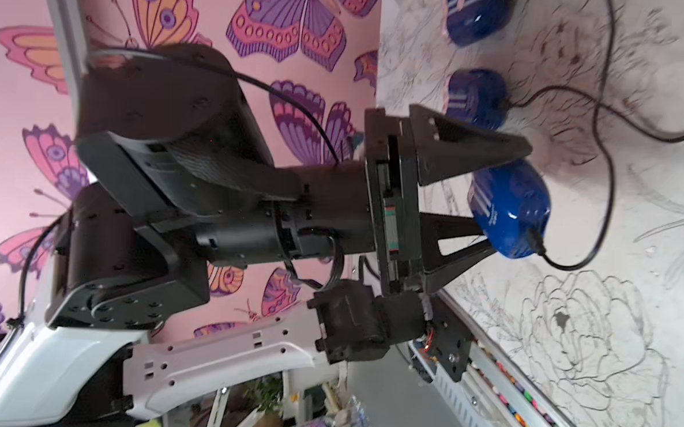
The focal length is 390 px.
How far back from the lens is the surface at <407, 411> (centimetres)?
59.3 centimetres
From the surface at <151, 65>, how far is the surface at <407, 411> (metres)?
0.566 metres
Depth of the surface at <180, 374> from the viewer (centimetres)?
40.7 centimetres
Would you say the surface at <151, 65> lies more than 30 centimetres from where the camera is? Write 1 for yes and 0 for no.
0
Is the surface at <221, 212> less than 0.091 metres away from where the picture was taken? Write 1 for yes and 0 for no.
0
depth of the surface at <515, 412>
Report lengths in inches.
13.9 inches
